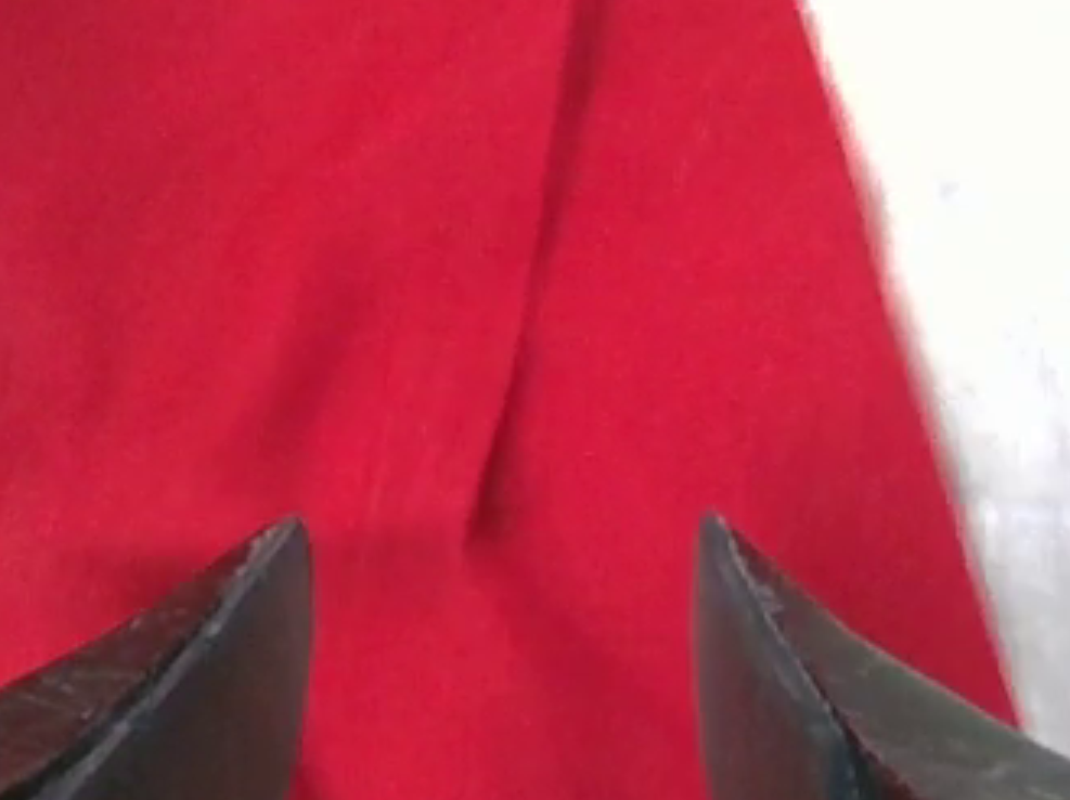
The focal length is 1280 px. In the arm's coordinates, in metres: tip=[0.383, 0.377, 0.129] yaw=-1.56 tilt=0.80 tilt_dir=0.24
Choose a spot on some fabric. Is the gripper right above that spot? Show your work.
Fabric: at (226, 82)
Spot straight below the gripper: (648, 436)
Offset right in the picture ≈ -0.087 m
Offset up in the picture ≈ 0.071 m
Picture right, in the arm's axes = (cos(yaw), sin(yaw)) = (cos(-1.56), sin(-1.56)) = (0.011, -1.000)
Picture up, in the arm's axes = (-sin(yaw), cos(yaw)) = (1.000, 0.011)
Move = offset right × picture right + offset up × picture up = -0.087 × (0.011, -1.000) + 0.071 × (1.000, 0.011) = (0.070, 0.088) m
Goal = tip + move = (0.383, 0.377) + (0.070, 0.088) = (0.453, 0.465) m
Distance to move = √(0.070² + 0.088²) = 0.112 m
Lined up (within 0.02 m)? 0.112 ≥ 0.02, so no
